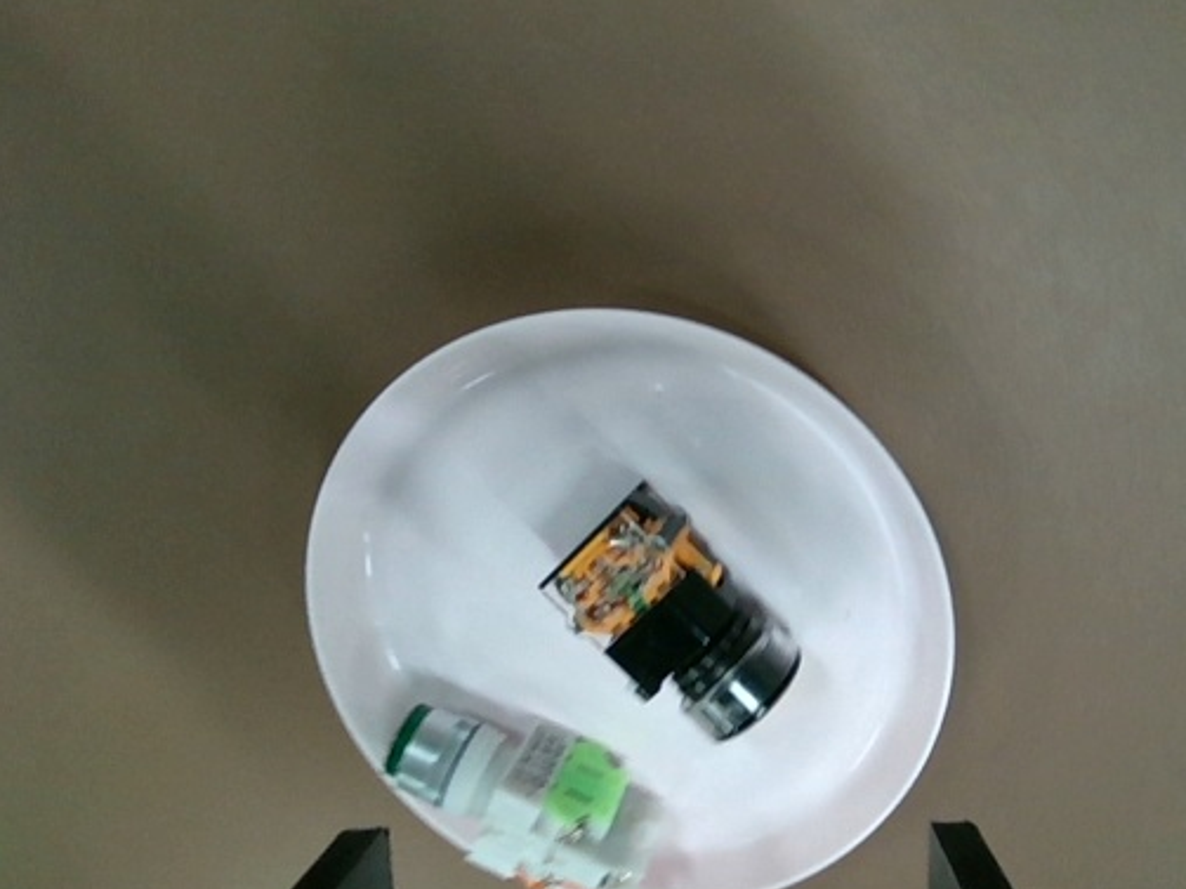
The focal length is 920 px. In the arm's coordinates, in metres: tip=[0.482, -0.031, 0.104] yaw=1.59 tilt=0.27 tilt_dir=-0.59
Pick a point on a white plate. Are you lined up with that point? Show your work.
White plate: pixel (496, 451)
Going straight down, the gripper lands at: (722, 636)
Offset right in the picture ≈ -0.068 m
Offset up in the picture ≈ 0.040 m
Picture right, in the arm's axes = (cos(yaw), sin(yaw)) = (cos(1.59), sin(1.59)) = (-0.019, 1.000)
Picture up, in the arm's axes = (-sin(yaw), cos(yaw)) = (-1.000, -0.019)
Move = offset right × picture right + offset up × picture up = -0.068 × (-0.019, 1.000) + 0.040 × (-1.000, -0.019) = (-0.039, -0.069) m
New position = tip + move = (0.482, -0.031) + (-0.039, -0.069) = (0.443, -0.100) m
Distance to move = √((-0.039)² + (-0.069)²) = 0.079 m
Lined up (within 0.02 m)? 0.079 ≥ 0.02, so no
